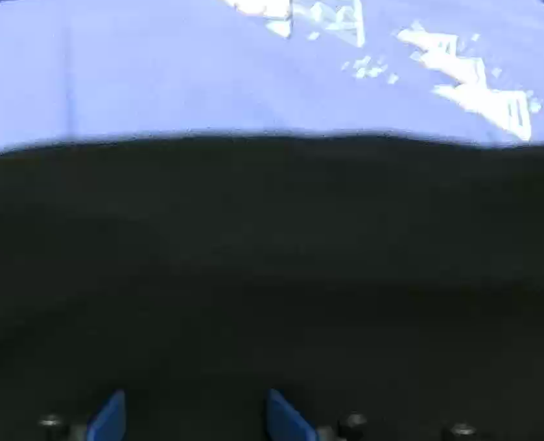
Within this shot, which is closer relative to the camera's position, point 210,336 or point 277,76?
point 210,336

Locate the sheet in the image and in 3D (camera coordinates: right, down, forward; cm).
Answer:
[127, 85], at (-8.4, -8.3, 27.4)

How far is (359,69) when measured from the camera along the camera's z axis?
314 millimetres

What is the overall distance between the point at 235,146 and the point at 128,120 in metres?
0.08

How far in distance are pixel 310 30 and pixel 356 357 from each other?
0.26 m

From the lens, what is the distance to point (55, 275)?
0.517ft

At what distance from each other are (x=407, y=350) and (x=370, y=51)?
23.9cm

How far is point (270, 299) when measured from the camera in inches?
6.50

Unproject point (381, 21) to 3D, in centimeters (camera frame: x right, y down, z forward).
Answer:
(9.3, -16.5, 37.0)

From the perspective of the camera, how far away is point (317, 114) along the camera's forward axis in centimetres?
27.3

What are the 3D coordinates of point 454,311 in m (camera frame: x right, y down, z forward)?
(0.072, 0.033, 0.176)

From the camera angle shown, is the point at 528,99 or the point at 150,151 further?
the point at 528,99

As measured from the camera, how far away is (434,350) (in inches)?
6.58

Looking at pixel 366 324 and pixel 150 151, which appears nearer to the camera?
pixel 366 324

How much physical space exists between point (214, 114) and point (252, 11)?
0.442 ft

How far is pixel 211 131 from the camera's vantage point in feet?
0.82

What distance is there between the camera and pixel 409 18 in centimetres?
38.6

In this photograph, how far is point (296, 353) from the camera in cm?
15.9

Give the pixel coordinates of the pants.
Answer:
(190,293)
